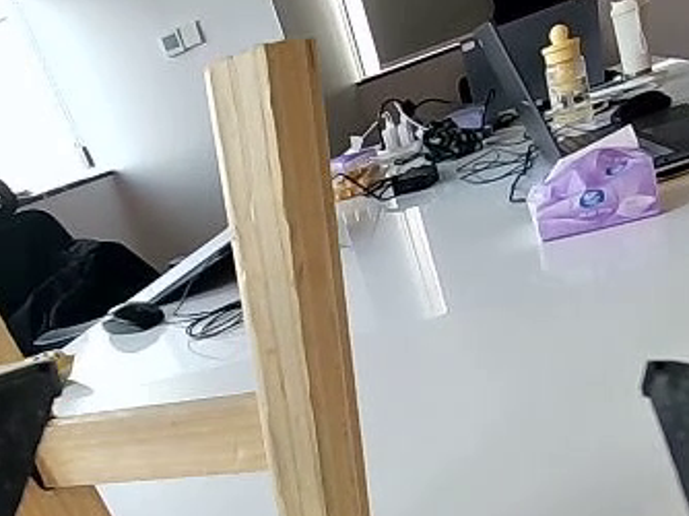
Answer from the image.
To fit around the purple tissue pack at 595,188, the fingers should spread 3.3 in.
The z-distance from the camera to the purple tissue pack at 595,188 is 25.1 in.
